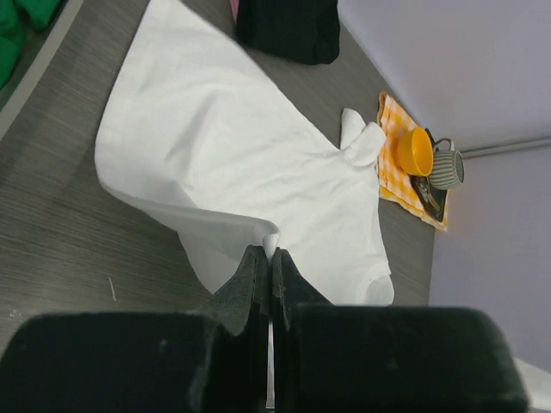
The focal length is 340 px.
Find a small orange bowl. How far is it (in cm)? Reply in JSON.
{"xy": [414, 148], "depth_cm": 78.7}
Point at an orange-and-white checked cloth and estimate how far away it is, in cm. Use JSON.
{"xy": [394, 120], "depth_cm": 77.5}
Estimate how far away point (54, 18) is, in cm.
27.5
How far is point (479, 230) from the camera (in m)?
0.913
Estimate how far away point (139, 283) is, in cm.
35.3
